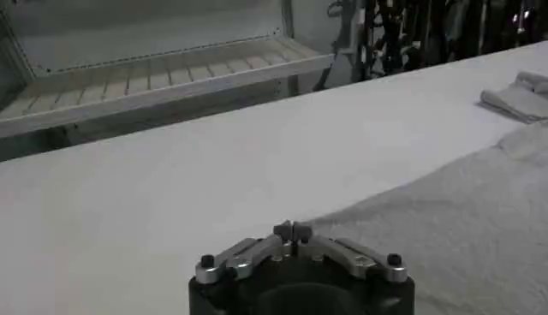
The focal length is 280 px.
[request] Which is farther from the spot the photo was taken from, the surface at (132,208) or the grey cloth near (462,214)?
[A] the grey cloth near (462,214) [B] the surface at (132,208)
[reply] [B] the surface at (132,208)
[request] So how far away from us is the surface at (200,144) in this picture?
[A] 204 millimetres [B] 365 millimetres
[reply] [B] 365 millimetres
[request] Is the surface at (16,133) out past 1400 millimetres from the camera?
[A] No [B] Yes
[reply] [A] No
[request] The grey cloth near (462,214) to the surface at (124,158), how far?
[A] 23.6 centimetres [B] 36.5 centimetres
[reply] [B] 36.5 centimetres
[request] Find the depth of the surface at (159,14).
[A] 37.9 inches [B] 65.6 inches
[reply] [A] 37.9 inches
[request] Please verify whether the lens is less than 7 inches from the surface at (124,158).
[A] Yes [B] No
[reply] [B] No
